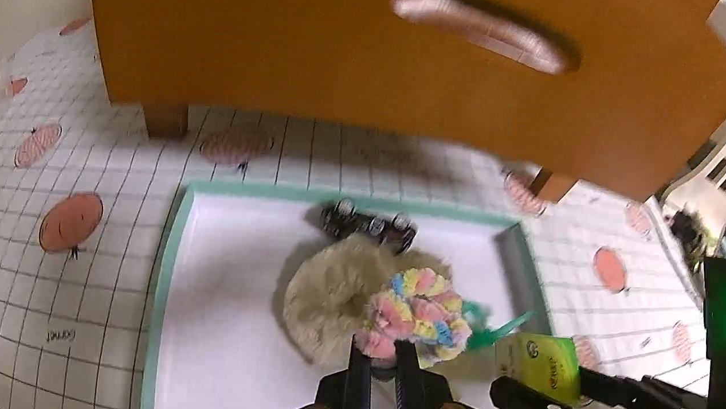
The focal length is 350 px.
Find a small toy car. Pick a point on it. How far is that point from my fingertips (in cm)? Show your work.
Where the fingertips would meet: pixel (377, 345), depth ≈ 13.1 cm
Small toy car: pixel (342, 219), depth ≈ 25.6 cm
Ahead = object depth − fingertip depth = 25.6 − 13.1 = 12.5 cm
Right of the fingertips ≈ -2.5 cm
Down from the fingertips ≈ -6.0 cm
Distance = √(ahead² + right² + down²) = √(12.5² + (-2.5)² + (-6.0)²) = 14.1 cm
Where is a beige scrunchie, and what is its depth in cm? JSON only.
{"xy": [326, 296], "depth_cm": 24.0}
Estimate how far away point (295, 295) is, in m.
0.236
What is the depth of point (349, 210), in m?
0.258
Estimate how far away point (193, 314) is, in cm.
22.0
